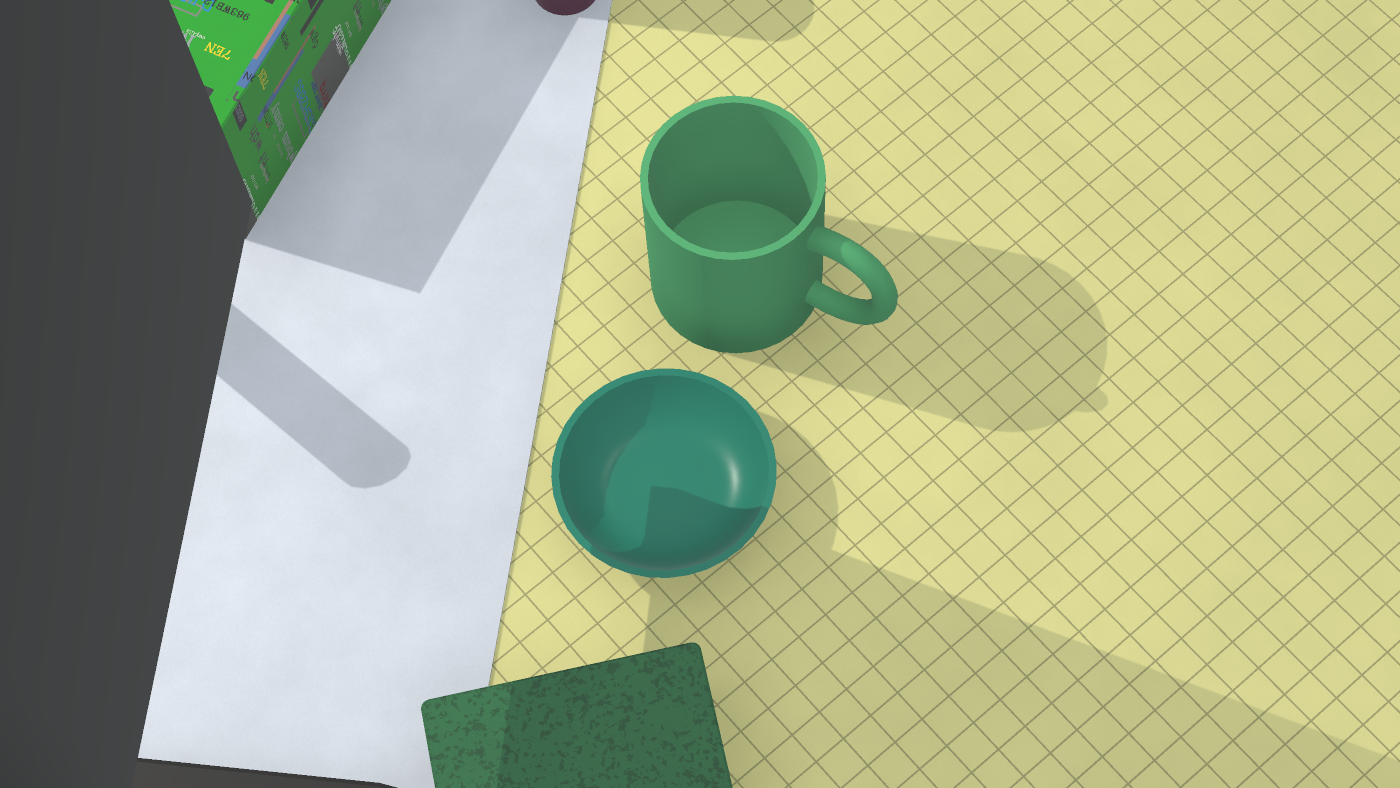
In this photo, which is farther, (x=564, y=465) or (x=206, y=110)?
(x=564, y=465)

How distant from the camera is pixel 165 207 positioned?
0.784m

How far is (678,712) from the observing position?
0.909 metres

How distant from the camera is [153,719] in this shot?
37.46 inches

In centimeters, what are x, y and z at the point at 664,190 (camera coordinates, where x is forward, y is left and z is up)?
(98.8, 1.4, 8.0)

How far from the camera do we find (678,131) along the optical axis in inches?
37.84

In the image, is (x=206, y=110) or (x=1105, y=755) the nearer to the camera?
(x=206, y=110)

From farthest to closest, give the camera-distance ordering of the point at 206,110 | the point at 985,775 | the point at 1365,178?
1. the point at 1365,178
2. the point at 985,775
3. the point at 206,110

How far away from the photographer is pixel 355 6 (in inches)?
40.99

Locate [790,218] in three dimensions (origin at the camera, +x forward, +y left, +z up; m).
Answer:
(1.024, -0.037, 0.071)

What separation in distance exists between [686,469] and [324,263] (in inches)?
6.89

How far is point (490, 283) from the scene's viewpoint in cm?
102.1

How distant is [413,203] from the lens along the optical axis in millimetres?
1036

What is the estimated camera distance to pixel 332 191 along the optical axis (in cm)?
104.0

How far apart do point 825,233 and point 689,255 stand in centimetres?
5.2

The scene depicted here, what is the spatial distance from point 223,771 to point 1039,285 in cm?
37.2

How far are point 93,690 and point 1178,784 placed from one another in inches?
15.89
